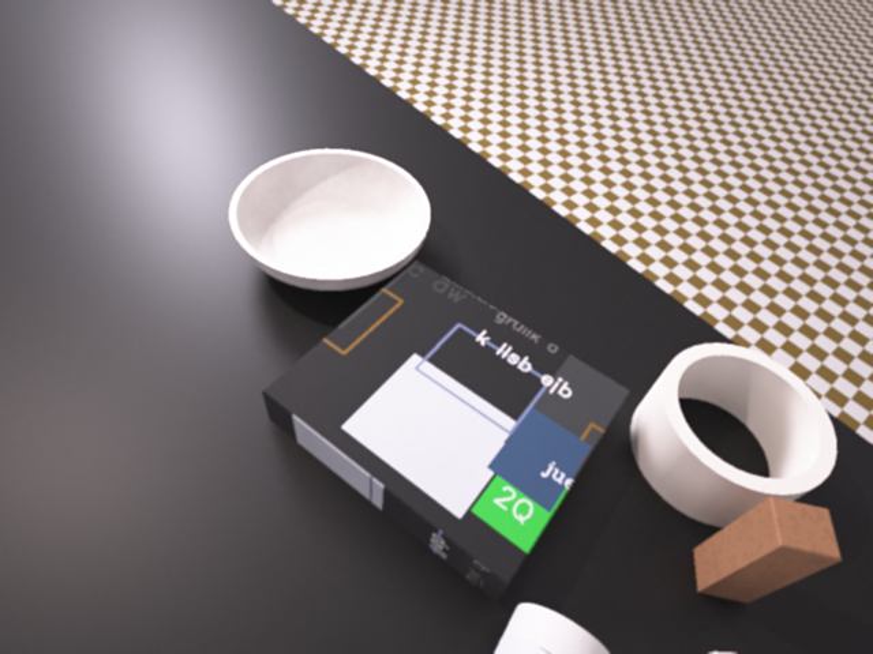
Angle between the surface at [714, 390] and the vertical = 0 degrees
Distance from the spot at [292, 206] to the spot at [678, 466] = 31.8 cm
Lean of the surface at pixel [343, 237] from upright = 90 degrees
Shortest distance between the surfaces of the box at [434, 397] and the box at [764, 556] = 7.0 cm
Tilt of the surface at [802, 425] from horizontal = 90 degrees
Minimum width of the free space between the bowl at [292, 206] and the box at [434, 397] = 0.4 cm
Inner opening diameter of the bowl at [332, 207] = 12.9 cm
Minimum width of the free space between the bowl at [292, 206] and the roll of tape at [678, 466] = 17.2 cm
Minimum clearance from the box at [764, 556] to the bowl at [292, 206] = 23.5 cm
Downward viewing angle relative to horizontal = 51 degrees
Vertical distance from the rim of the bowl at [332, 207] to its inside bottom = 2.9 cm
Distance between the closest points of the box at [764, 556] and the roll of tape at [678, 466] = 1.6 cm
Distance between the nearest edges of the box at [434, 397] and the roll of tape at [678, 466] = 1.2 cm
